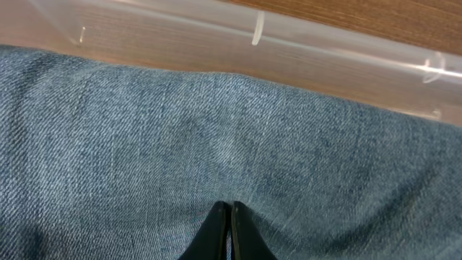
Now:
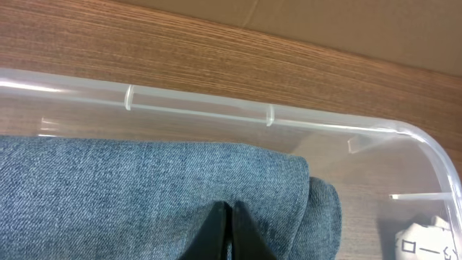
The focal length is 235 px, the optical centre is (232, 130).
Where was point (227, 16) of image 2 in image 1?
out of view
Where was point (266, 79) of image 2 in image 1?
[405, 28]
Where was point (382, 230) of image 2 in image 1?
out of view
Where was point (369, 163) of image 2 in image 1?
out of view
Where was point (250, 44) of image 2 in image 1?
out of view
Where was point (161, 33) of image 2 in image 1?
out of view
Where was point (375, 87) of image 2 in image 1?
out of view
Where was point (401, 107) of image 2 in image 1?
out of view
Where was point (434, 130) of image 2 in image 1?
out of view
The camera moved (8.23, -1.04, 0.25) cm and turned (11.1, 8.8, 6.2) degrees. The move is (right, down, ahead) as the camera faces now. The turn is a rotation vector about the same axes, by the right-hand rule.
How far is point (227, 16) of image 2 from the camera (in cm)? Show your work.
Same point in image 1: out of view, so can't triangulate
Depth by eye: about 25.8 cm
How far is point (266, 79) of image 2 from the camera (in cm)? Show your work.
Same point in image 1: (405, 28)
Lens distortion: small
Corrected for the turn = (405, 28) rotated by (-11.1, -8.8, -6.2) degrees = (338, 71)
Shift in x = 338 - 266 = 72 px
Pixels from centre = 338 - 232 = 106 px
Depth = (focal length * move right - pixels from centre * move ahead) / shift = (235 * 8.23 - 106 * 0.25) / 72 = (1934.05 - 26.5) / 72 = 1907.55 / 72 = 26.5 cm
